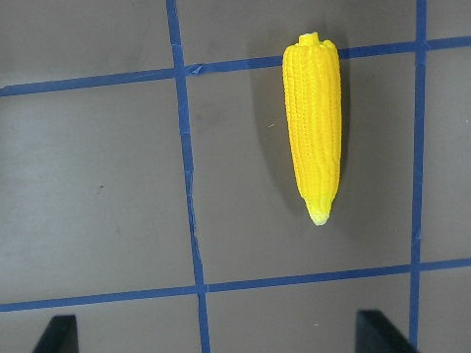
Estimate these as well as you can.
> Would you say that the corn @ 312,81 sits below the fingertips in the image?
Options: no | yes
no
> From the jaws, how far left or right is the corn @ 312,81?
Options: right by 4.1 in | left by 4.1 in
right by 4.1 in
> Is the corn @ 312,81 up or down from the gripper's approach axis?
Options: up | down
up
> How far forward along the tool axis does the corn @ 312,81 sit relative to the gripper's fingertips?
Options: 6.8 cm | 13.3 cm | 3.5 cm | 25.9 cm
25.9 cm
